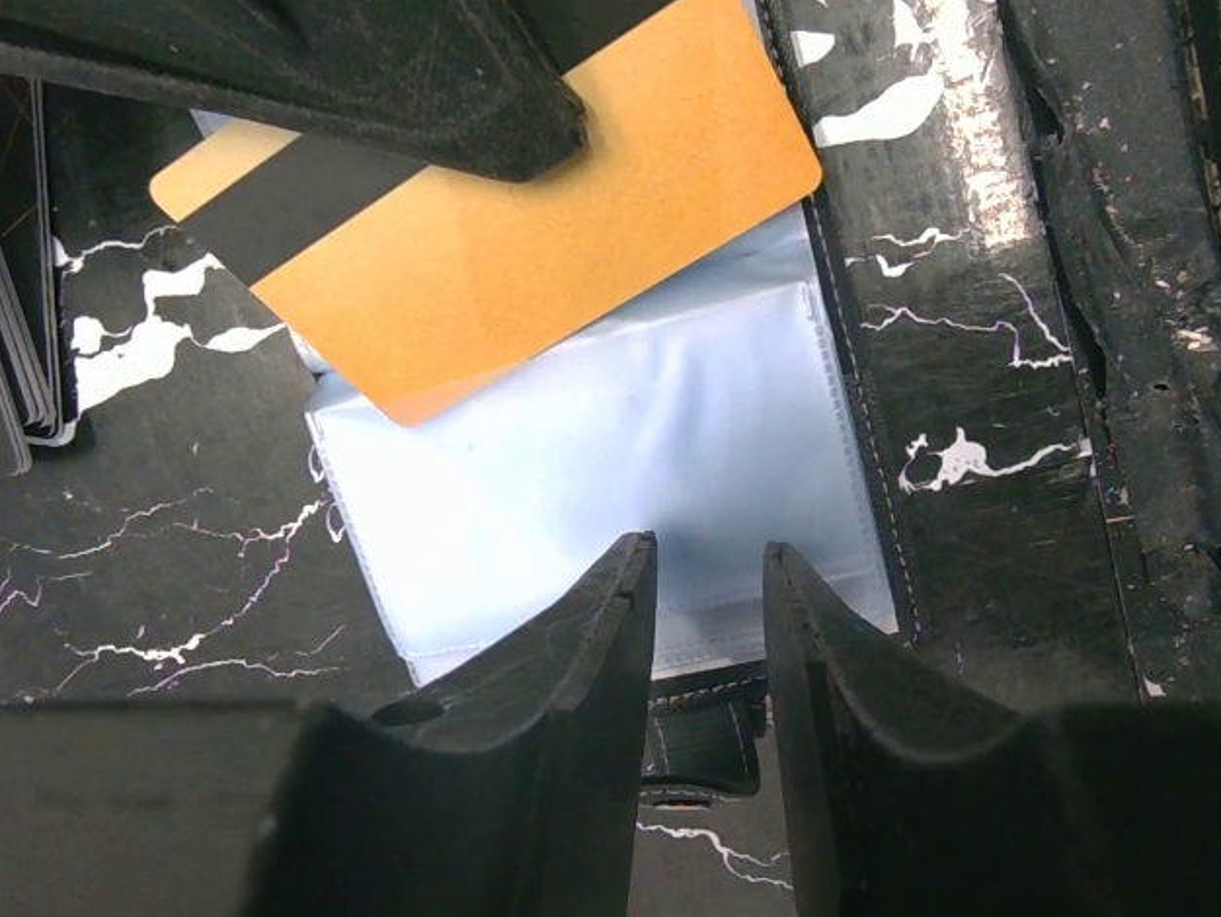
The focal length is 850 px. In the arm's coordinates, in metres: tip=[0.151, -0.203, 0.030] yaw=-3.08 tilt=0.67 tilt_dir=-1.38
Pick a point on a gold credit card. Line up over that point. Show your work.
Gold credit card: at (432, 268)
Spot straight below the gripper: (708, 547)
Offset right in the image: about -0.041 m
Offset up in the image: about 0.050 m
Image right, in the arm's axes = (cos(yaw), sin(yaw)) = (cos(-3.08), sin(-3.08)) = (-0.998, -0.062)
Image up, in the arm's axes = (-sin(yaw), cos(yaw)) = (0.062, -0.998)
Move = offset right * image right + offset up * image up = -0.041 * (-0.998, -0.062) + 0.050 * (0.062, -0.998) = (0.044, -0.047) m
New position = tip + move = (0.151, -0.203) + (0.044, -0.047) = (0.195, -0.250) m
Distance to move = sqrt(0.044^2 + (-0.047)^2) = 0.064 m
Already lined up (within 0.02 m)? 0.064 >= 0.02, so no
